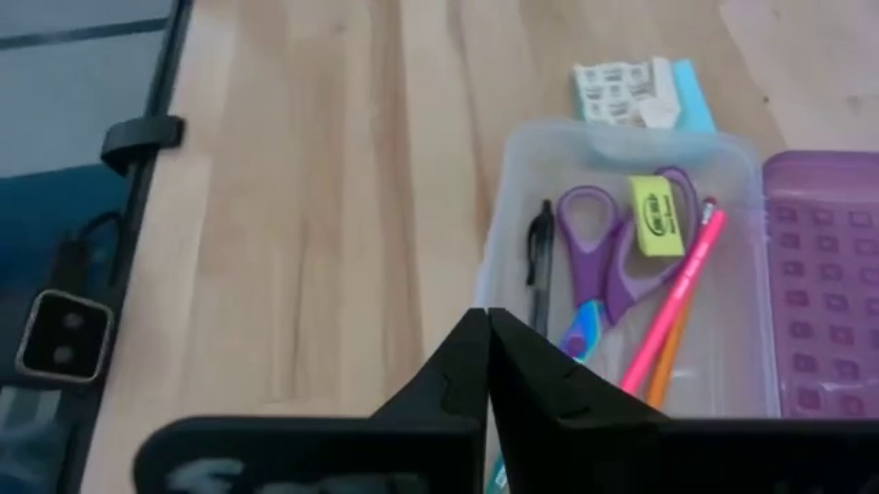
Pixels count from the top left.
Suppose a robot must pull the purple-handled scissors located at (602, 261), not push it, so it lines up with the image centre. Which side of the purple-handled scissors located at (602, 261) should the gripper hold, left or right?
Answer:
left
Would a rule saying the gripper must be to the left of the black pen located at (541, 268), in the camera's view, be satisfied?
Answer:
yes
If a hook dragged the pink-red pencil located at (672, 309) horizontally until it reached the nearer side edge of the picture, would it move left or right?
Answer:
right
